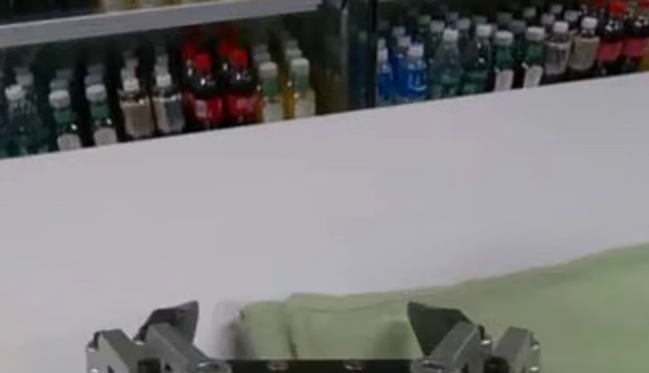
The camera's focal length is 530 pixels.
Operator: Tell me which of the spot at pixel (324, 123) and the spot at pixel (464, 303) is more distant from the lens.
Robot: the spot at pixel (324, 123)
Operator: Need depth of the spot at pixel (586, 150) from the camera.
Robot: roughly 36.7cm
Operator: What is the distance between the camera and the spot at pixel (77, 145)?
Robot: roughly 106.4cm
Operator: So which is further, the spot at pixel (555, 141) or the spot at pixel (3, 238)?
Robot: the spot at pixel (555, 141)
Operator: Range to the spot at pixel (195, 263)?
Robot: roughly 27.0cm
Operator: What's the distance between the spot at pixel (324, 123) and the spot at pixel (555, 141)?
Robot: roughly 16.0cm
